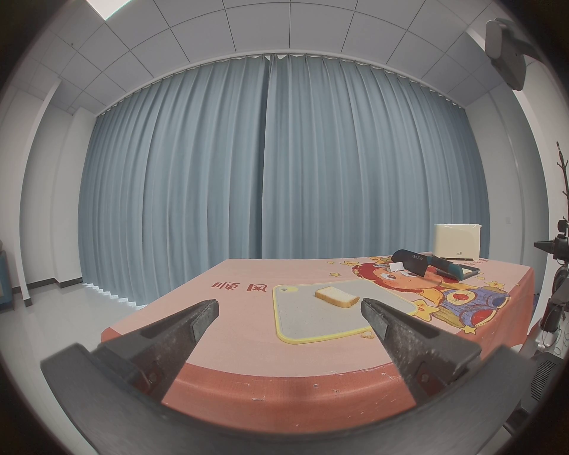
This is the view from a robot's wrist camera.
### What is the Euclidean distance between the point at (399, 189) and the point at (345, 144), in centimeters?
The distance is about 63.7 cm.

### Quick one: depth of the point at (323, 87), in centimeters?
118.8 cm from the camera.

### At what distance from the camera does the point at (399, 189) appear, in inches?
Its depth is about 46.7 in.

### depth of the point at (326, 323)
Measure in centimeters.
Its depth is about 21.2 cm.

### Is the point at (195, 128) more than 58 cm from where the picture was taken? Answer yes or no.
Yes.

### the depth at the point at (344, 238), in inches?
Roughly 46.7 in.

